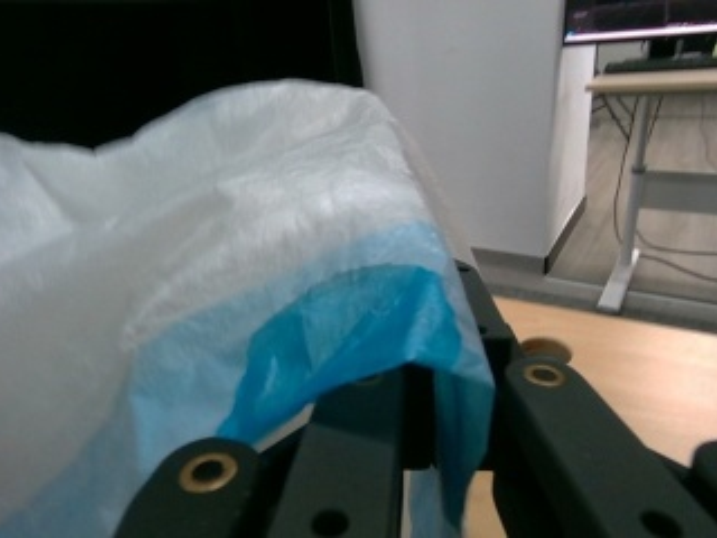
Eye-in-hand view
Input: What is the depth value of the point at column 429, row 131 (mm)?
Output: 1852 mm
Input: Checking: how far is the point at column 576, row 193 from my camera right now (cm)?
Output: 216.6 cm
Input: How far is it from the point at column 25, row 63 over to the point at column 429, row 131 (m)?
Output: 1.254 m
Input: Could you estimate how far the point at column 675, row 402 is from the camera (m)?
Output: 0.369 m
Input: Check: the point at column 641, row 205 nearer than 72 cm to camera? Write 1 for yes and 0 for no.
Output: 0
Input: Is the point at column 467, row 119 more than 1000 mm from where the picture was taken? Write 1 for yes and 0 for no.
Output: 1
